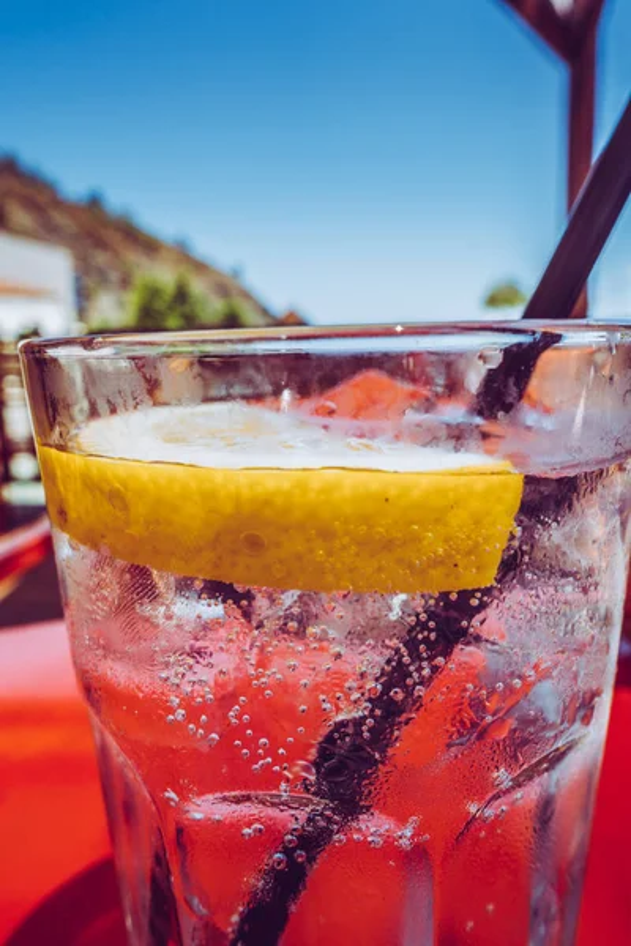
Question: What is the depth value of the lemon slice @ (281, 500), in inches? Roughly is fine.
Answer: approximately 5 in

